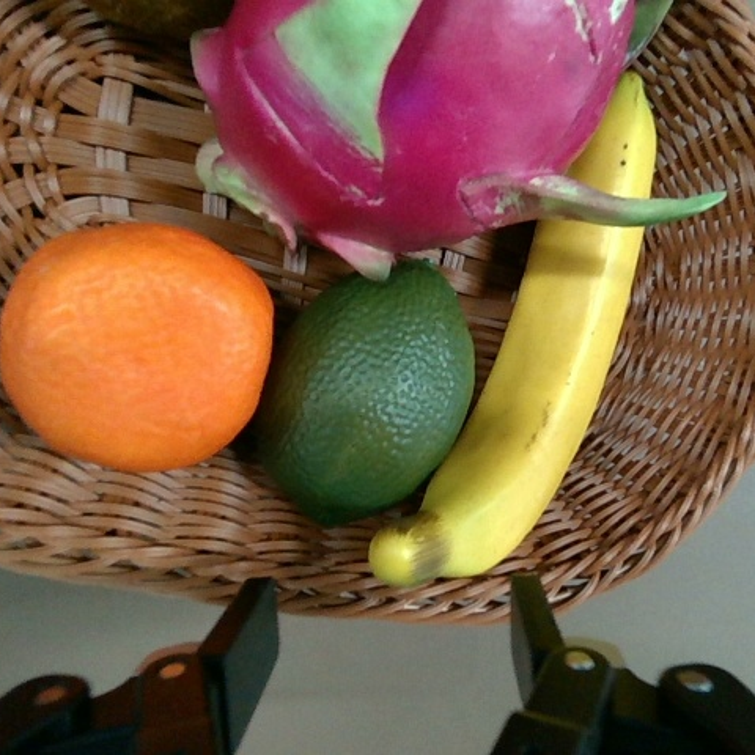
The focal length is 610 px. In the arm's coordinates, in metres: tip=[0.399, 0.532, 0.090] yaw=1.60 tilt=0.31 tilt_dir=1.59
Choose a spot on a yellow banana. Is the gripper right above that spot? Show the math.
Yellow banana: pixel (557, 379)
Going straight down, the gripper lands at: (369, 559)
Offset right in the image ≈ 0.068 m
Offset up in the image ≈ 0.054 m
Image right, in the arm's axes = (cos(yaw), sin(yaw)) = (cos(1.60), sin(1.60)) = (-0.029, 1.000)
Image up, in the arm's axes = (-sin(yaw), cos(yaw)) = (-1.000, -0.029)
Move = offset right × image right + offset up × image up = 0.068 × (-0.029, 1.000) + 0.054 × (-1.000, -0.029) = (-0.056, 0.066) m
New position = tip + move = (0.399, 0.532) + (-0.056, 0.066) = (0.343, 0.598) m
Distance to move = √((-0.056)² + 0.066²) = 0.087 m
Lined up (within 0.02 m)? 0.087 ≥ 0.02, so no
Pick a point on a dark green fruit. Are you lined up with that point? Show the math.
Dark green fruit: pixel (368, 392)
Going straight down, the gripper lands at: (369, 559)
Offset right in the image ≈ -0.002 m
Offset up in the image ≈ 0.055 m
Image right, in the arm's axes = (cos(yaw), sin(yaw)) = (cos(1.60), sin(1.60)) = (-0.029, 1.000)
Image up, in the arm's axes = (-sin(yaw), cos(yaw)) = (-1.000, -0.029)
Move = offset right × image right + offset up × image up = -0.002 × (-0.029, 1.000) + 0.055 × (-1.000, -0.029) = (-0.055, -0.004) m
New position = tip + move = (0.399, 0.532) + (-0.055, -0.004) = (0.344, 0.528) m
Distance to move = √((-0.055)² + (-0.004)²) = 0.055 m
Lined up (within 0.02 m)? 0.055 ≥ 0.02, so no
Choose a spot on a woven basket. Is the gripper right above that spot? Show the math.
Woven basket: pixel (68, 143)
Going straight down, the gripper lands at: (369, 559)
Offset right in the image ≈ -0.085 m
Offset up in the image ≈ 0.133 m
Image right, in the arm's axes = (cos(yaw), sin(yaw)) = (cos(1.60), sin(1.60)) = (-0.029, 1.000)
Image up, in the arm's axes = (-sin(yaw), cos(yaw)) = (-1.000, -0.029)
Move = offset right × image right + offset up × image up = -0.085 × (-0.029, 1.000) + 0.133 × (-1.000, -0.029) = (-0.131, -0.089) m
New position = tip + move = (0.399, 0.532) + (-0.131, -0.089) = (0.268, 0.443) m
Distance to move = √((-0.131)² + (-0.089)²) = 0.158 m
Lined up (within 0.02 m)? 0.158 ≥ 0.02, so no
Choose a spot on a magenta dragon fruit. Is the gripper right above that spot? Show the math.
Magenta dragon fruit: pixel (416, 109)
Going straight down, the gripper lands at: (369, 559)
Offset right in the image ≈ 0.003 m
Offset up in the image ≈ 0.123 m
Image right, in the arm's axes = (cos(yaw), sin(yaw)) = (cos(1.60), sin(1.60)) = (-0.029, 1.000)
Image up, in the arm's axes = (-sin(yaw), cos(yaw)) = (-1.000, -0.029)
Move = offset right × image right + offset up × image up = 0.003 × (-0.029, 1.000) + 0.123 × (-1.000, -0.029) = (-0.123, -0.001) m
New position = tip + move = (0.399, 0.532) + (-0.123, -0.001) = (0.276, 0.531) m
Distance to move = √((-0.123)² + (-0.001)²) = 0.123 m
Lined up (within 0.02 m)? 0.123 ≥ 0.02, so no
